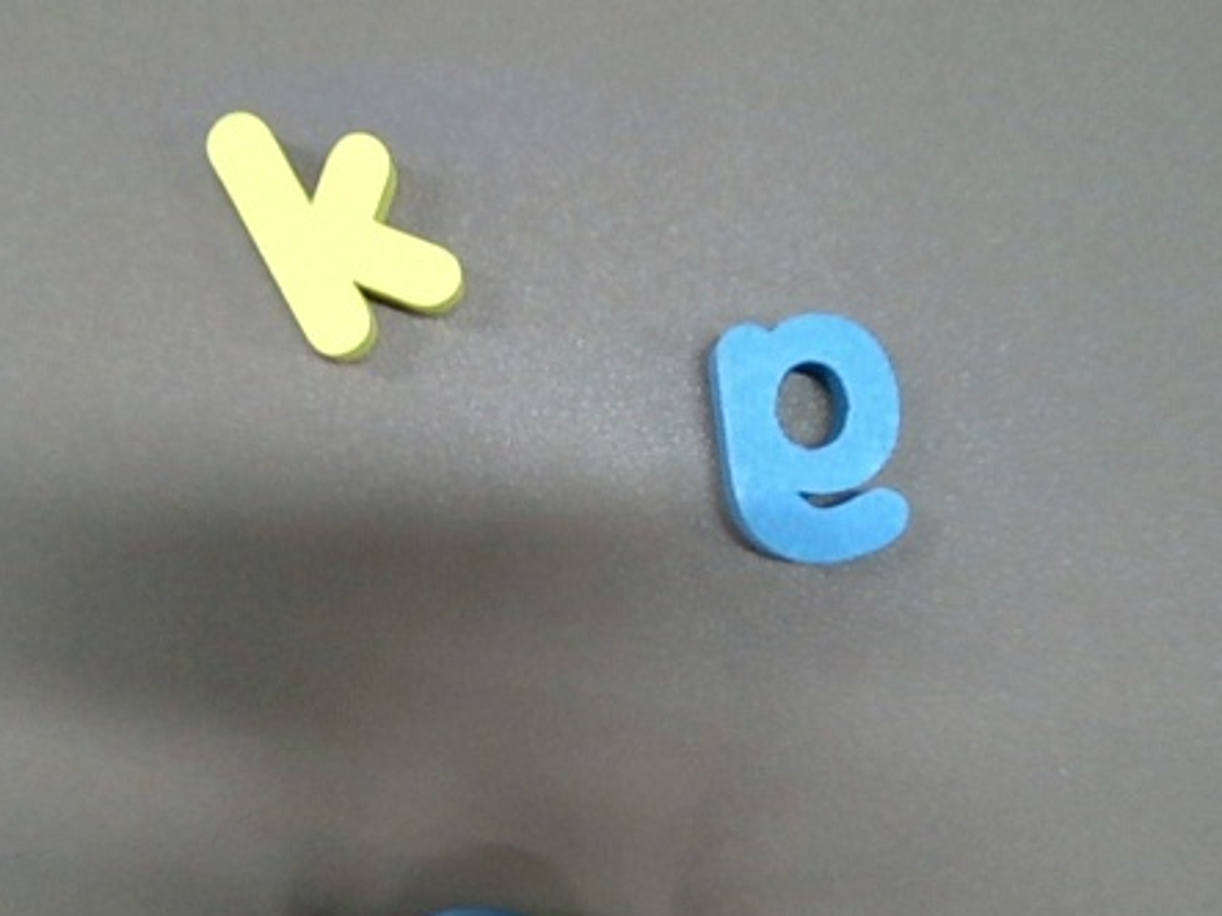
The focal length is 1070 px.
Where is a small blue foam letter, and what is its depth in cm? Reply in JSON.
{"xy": [773, 473], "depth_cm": 14.2}
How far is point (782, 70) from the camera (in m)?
0.14
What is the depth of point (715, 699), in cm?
15.2
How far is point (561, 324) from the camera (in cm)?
14.7
